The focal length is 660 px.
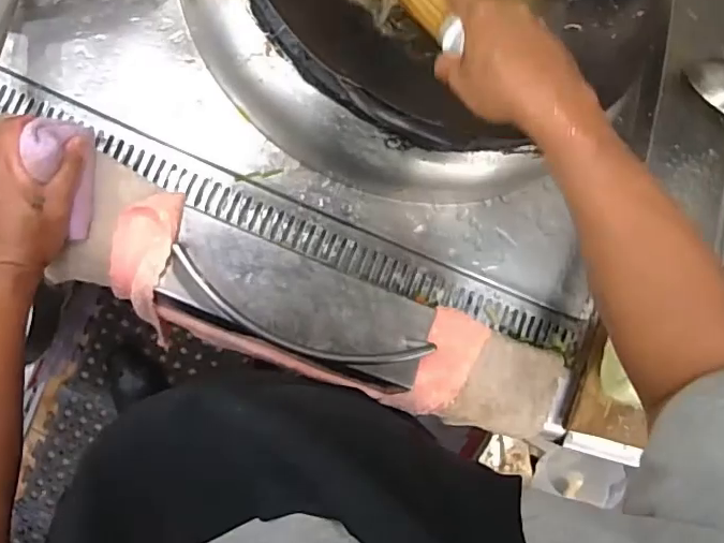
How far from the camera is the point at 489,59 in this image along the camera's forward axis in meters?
0.42

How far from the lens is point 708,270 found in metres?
0.36

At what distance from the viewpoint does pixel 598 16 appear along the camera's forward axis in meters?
0.62

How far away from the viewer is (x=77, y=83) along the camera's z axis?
0.59m

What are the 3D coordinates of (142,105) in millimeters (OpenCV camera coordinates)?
(-216, -160, 609)

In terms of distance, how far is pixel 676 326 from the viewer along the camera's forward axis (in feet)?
1.22

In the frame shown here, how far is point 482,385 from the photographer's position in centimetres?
63.2

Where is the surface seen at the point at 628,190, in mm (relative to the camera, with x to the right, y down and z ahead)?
(165, -44, 382)

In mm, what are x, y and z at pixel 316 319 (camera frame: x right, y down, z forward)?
(-40, 43, 588)

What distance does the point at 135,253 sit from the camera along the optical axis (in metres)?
0.55

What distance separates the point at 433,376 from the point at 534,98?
11.78 inches

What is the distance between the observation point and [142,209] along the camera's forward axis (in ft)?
1.76

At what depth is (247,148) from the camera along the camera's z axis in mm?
637
